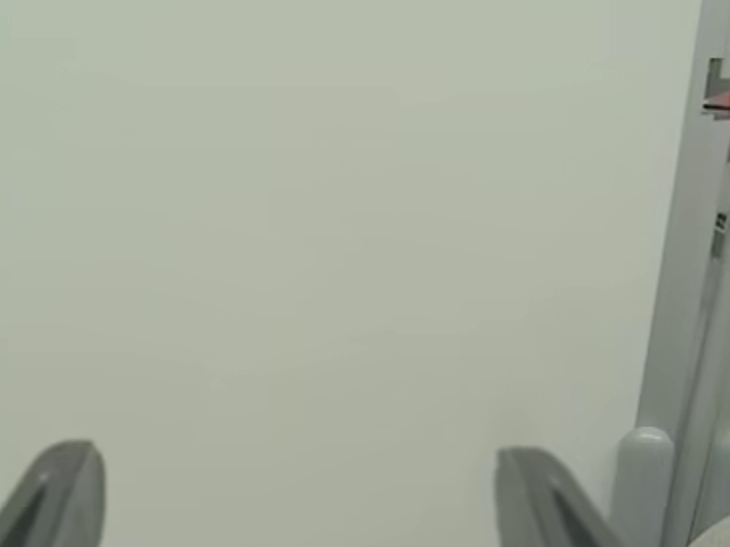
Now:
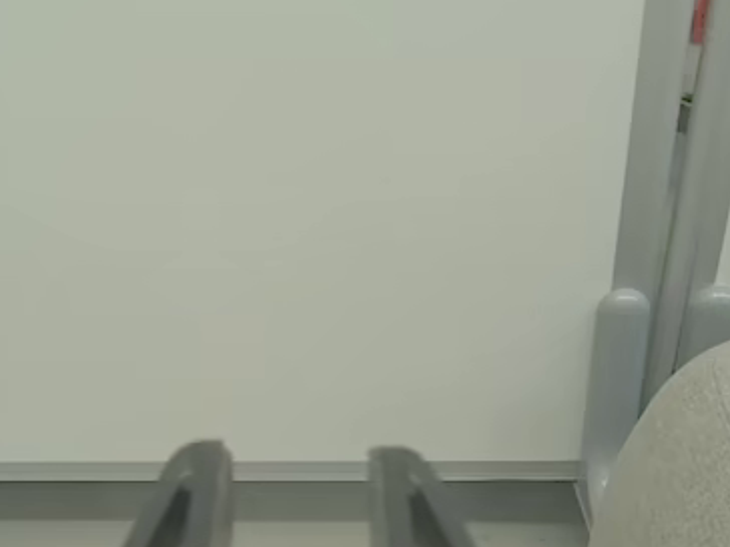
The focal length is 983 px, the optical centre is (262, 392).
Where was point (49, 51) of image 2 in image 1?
[85, 162]
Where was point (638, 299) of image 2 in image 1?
[662, 438]
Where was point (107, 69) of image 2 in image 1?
[141, 183]
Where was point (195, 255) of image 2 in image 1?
[217, 368]
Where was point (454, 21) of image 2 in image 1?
[487, 156]
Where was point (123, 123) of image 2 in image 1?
[153, 236]
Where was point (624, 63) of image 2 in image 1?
[656, 206]
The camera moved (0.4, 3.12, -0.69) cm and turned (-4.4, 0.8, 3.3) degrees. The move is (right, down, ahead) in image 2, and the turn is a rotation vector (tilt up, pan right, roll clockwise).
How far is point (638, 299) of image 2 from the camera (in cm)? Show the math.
Same point in image 1: (662, 438)
Lens distortion: small
With the camera's turn undone = (662, 438) rotated by (4.4, -0.8, -3.3) degrees = (646, 340)
Disparity in y = 340 − 299 = 41 px
Pixels from centre = 340 − 392 = -52 px
Depth = (focal length × move down − pixels from centre × move ahead) ÷ disparity = (983 × 3.12 − (-52) × (-0.69)) ÷ 41 = (3066.96 − 35.88) ÷ 41 = 3031.08 ÷ 41 = 73.9 cm
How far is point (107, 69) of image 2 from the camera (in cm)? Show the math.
Same point in image 1: (141, 183)
Lens distortion: small
With the camera's turn undone = (141, 183) rotated by (4.4, -0.8, -3.3) degrees = (110, 110)
Disparity in y = 110 − 69 = 41 px
Pixels from centre = 110 − 392 = -282 px
Depth = (focal length × move down − pixels from centre × move ahead) ÷ disparity = (983 × 3.12 − (-282) × (-0.69)) ÷ 41 = (3066.96 − 194.58) ÷ 41 = 2872.38 ÷ 41 = 70.1 cm
